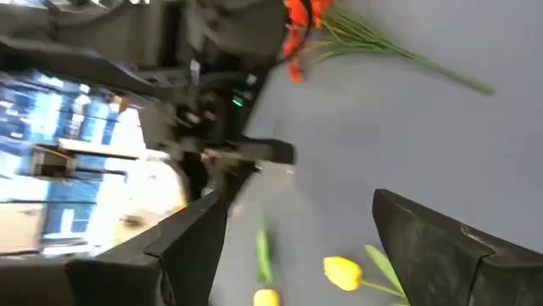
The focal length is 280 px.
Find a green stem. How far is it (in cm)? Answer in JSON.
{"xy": [379, 287], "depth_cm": 30.7}
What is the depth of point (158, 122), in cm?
23.7
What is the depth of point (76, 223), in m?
4.229
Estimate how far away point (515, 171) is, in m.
0.233
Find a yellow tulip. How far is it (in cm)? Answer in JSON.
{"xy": [342, 270], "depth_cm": 32.0}
